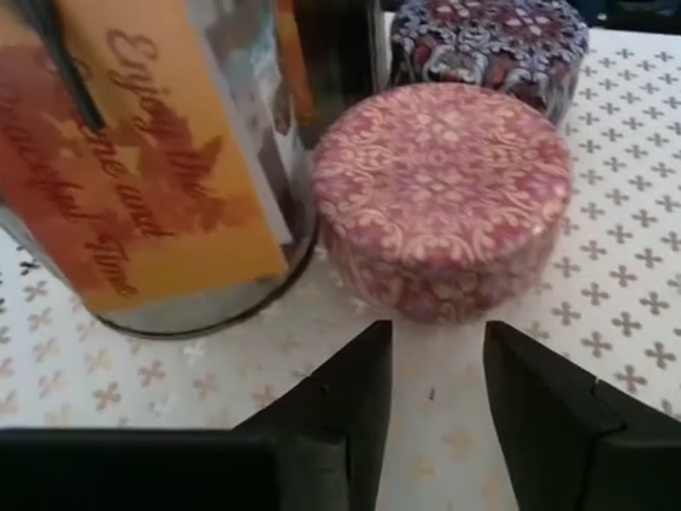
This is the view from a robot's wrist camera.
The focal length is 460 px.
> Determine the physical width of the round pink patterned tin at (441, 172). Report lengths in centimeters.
Close to 6 cm.
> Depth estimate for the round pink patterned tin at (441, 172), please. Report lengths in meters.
Depth: 0.11 m.
